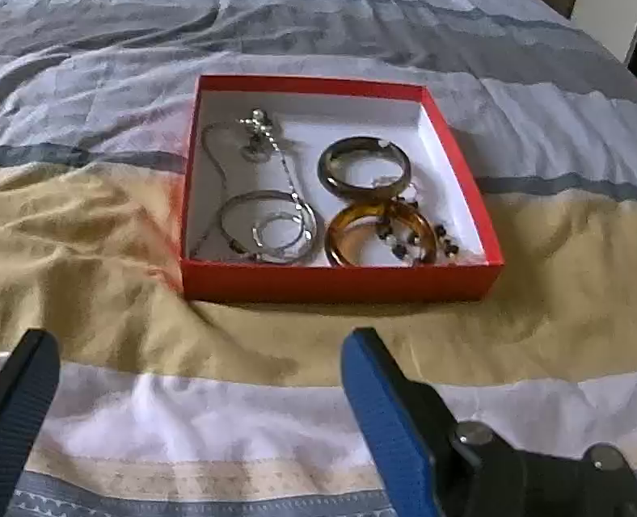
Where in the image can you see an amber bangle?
(378, 235)

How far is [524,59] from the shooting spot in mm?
606

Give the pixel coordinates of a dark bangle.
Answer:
(363, 166)

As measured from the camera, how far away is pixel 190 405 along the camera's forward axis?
24.3 cm

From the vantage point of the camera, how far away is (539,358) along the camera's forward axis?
0.987ft

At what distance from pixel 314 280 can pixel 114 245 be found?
0.425 feet

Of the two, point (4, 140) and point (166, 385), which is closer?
point (166, 385)

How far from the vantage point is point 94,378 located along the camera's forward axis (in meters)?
0.240

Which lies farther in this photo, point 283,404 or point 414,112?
point 414,112

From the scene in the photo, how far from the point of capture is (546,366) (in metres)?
0.296

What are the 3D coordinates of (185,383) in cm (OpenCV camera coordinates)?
(-6.8, 6.7, 25.1)

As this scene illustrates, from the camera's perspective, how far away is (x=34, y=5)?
0.535 metres

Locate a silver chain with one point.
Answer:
(259, 136)

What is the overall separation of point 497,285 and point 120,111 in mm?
340

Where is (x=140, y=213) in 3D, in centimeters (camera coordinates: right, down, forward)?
(-11.9, -3.0, 31.8)

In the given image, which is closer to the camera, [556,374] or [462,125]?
[556,374]

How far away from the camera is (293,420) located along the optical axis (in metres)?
0.243

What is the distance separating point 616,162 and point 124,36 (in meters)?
0.568

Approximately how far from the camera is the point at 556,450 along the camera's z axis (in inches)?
9.95

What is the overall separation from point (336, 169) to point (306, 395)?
201mm

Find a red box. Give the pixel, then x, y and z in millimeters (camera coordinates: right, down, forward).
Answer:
[337,284], at (11, 15, 290)
